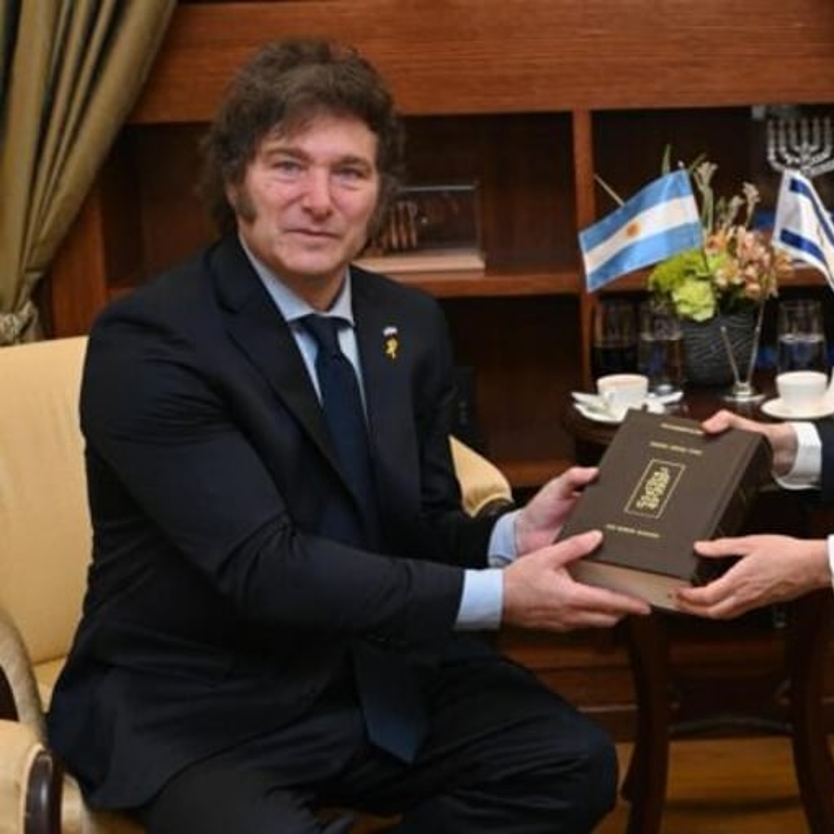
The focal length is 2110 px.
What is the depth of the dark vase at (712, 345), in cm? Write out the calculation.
Opposite edges: (718, 315), (718, 389)
True size ~ 12.8 cm
Size in the image = 389 - 315 = 74 px
Depth = focal length * true size / size in the image = 2110 * 12.8 / 74 = 365.0 cm
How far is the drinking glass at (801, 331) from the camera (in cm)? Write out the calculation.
Opposite edges: (801, 299), (801, 370)
True size ~ 12.3 cm
Size in the image = 370 - 299 = 71 px
Depth = focal length * true size / size in the image = 2110 * 12.3 / 71 = 365.5 cm
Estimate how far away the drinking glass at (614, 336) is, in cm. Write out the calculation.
Opposite edges: (615, 296), (615, 373)
True size ~ 13.5 cm
Size in the image = 373 - 296 = 77 px
Depth = focal length * true size / size in the image = 2110 * 13.5 / 77 = 369.9 cm
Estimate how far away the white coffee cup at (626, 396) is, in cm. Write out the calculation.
Opposite edges: (597, 393), (649, 393)
True size ~ 8.6 cm
Size in the image = 649 - 597 = 52 px
Depth = focal length * true size / size in the image = 2110 * 8.6 / 52 = 349.0 cm
